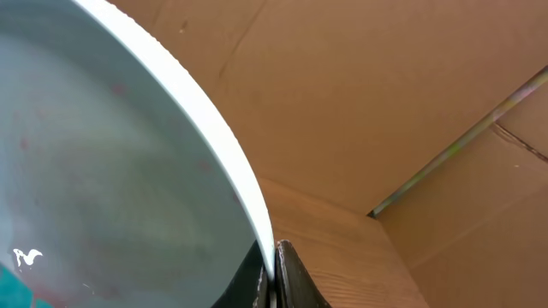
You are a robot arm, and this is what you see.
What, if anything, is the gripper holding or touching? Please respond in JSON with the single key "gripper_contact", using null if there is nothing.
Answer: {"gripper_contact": "plate"}
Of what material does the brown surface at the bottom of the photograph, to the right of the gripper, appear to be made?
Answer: Wood or a wood-effect material
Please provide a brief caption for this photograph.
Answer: Gripper at the rim of a plate
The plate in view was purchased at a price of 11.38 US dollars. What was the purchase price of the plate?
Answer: The plate was purchased for 11.38 US dollars.
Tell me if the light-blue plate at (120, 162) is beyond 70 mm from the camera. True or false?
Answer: true
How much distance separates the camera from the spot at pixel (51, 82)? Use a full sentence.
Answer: In this image, the depth of the spot at pixel (51, 82) is roughly 124 mm.
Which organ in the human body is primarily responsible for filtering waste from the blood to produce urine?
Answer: The kidney is the organ that filters waste from the blood to produce urine.
